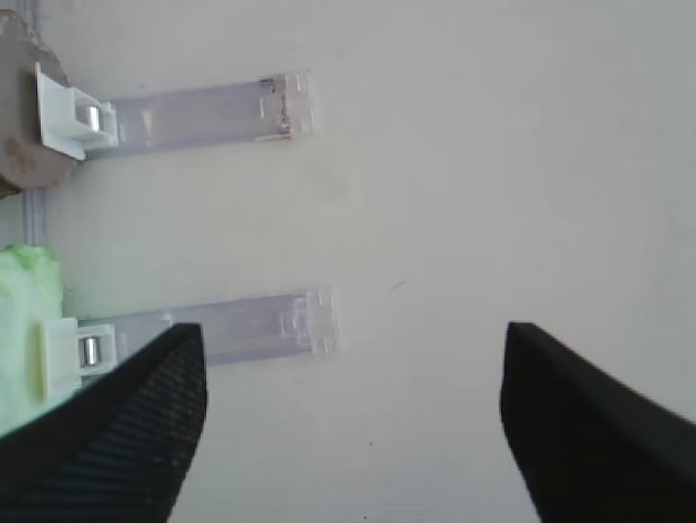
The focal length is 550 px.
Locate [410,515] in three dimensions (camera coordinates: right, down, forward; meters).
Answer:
(0.033, 0.135, 0.300)

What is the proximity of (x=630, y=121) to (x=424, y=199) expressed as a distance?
12.0 cm

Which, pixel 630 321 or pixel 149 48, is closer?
pixel 630 321

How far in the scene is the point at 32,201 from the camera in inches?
12.89

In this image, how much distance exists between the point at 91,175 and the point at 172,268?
74 millimetres

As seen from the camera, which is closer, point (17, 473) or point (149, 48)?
point (17, 473)

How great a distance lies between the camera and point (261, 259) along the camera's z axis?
31.4 cm

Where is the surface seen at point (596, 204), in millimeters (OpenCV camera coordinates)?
(136, -31, 302)

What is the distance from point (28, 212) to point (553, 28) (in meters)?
0.32

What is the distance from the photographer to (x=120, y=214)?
0.32m

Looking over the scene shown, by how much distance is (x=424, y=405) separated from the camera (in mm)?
302

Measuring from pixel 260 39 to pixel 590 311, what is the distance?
24.2cm

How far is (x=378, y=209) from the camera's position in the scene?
0.31 metres

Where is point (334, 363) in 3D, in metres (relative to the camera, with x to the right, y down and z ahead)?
(-0.007, 0.056, 0.307)

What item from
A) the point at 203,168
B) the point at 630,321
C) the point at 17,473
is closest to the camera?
the point at 17,473

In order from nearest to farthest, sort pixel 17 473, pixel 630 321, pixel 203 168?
pixel 17 473 → pixel 630 321 → pixel 203 168

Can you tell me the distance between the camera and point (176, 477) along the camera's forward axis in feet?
0.35

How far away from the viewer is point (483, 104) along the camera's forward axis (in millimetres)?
311

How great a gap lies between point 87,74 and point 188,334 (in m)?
0.28

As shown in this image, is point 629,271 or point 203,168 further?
point 203,168

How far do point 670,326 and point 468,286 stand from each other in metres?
0.11

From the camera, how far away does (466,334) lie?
30.3cm

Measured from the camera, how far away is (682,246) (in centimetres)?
29.6
